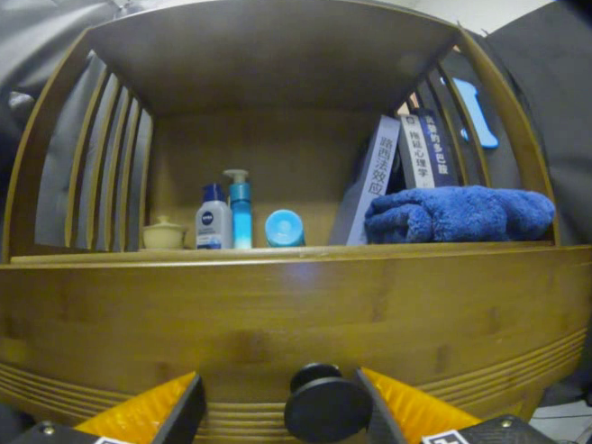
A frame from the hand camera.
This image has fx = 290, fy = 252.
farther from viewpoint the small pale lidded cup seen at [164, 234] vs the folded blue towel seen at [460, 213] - The small pale lidded cup
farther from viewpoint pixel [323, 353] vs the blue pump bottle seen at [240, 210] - The blue pump bottle seen at [240, 210]
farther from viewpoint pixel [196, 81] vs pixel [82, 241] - Pixel [196, 81]
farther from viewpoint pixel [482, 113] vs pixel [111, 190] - Pixel [482, 113]
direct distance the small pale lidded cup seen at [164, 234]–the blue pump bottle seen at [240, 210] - 13.1 centimetres
